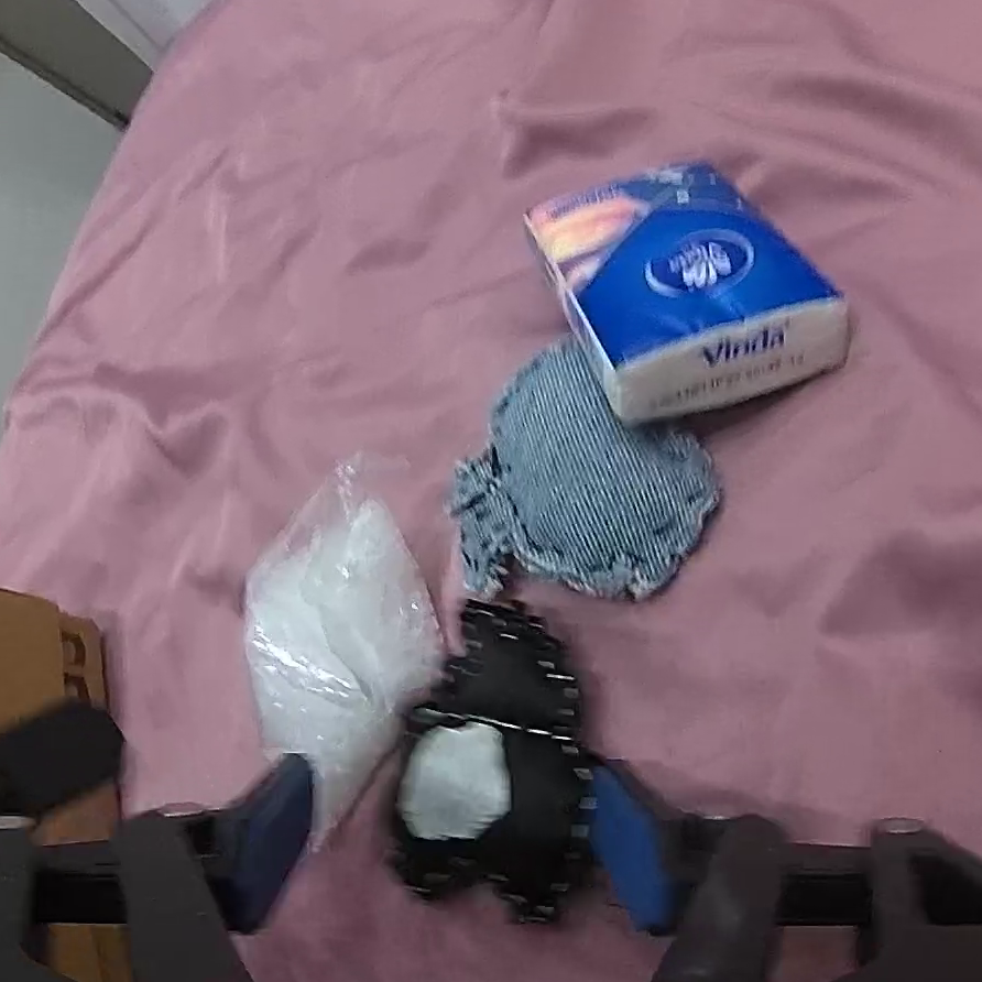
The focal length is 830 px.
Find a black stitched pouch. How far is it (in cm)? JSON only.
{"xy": [495, 764], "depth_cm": 15.5}
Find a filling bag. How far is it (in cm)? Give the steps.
Location: (338, 609)
Edge pixels: (254, 692), (430, 602)
Size in pixels = √((430 − 254)² + (692 − 602)²) = 198 px
Actual size ≈ 4.4 cm
Distance from the camera = focal length × actual size / size in pixels = 830 × 4.4 / 198 = 18.4 cm
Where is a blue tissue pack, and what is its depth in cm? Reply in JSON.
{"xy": [695, 281], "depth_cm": 15.2}
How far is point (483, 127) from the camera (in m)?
0.257
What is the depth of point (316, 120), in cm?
32.9
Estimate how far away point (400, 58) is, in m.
0.304
